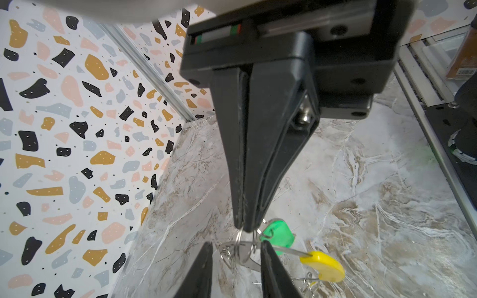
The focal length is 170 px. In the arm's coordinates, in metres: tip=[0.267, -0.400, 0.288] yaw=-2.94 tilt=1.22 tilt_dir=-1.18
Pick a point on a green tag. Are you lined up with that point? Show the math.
Green tag: at (279, 233)
Going straight down, the gripper lands at: (305, 289)
Error right in the picture ~ 0.022 m, ignoring height (the point only appears left of the landing spot because of the viewpoint)
Error up in the picture ~ 0.014 m
Picture right, in the arm's axes = (cos(yaw), sin(yaw)) = (cos(-2.94), sin(-2.94)) = (-0.980, -0.200)
Picture up, in the arm's axes = (-sin(yaw), cos(yaw)) = (0.200, -0.980)
Move = error right * picture right + error up * picture up = 0.022 * (-0.980, -0.200) + 0.014 * (0.200, -0.980) = (-0.019, -0.018) m
New position = tip + move = (0.267, -0.400) + (-0.019, -0.018) = (0.248, -0.418) m
Length of the move = sqrt((-0.019)**2 + (-0.018)**2) = 0.026 m
Lined up (within 0.02 m)? 0.026 >= 0.02, so no
